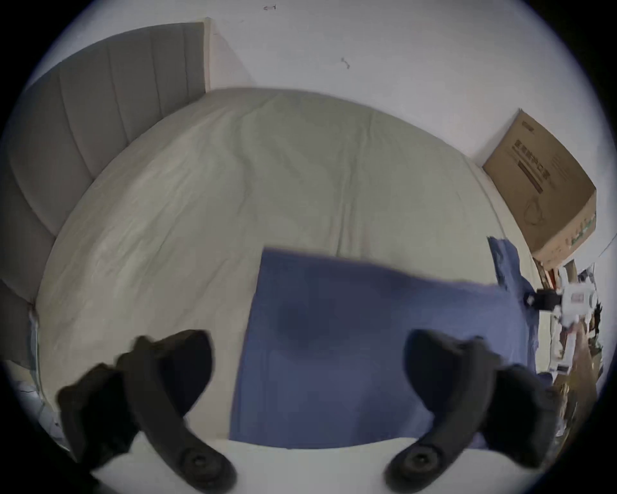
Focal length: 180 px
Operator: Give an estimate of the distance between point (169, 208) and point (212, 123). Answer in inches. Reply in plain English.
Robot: distance from point (169, 208) to point (212, 123) is roughly 10.4 inches
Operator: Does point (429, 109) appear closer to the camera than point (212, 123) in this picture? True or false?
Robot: false
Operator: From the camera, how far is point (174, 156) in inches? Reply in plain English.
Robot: The distance from the camera to point (174, 156) is 9.5 inches.
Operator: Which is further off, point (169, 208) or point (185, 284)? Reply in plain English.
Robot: Of point (169, 208) and point (185, 284), the more distant from the viewpoint is point (169, 208).
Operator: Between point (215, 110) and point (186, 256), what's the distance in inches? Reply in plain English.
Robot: Point (215, 110) and point (186, 256) sit about 17.6 inches from each other.
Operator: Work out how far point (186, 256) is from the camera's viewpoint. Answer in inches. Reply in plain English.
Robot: The z-distance from the camera to point (186, 256) is 6.3 inches.
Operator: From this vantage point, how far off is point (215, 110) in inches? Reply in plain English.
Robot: The picture puts point (215, 110) at a depth of 14.2 inches.
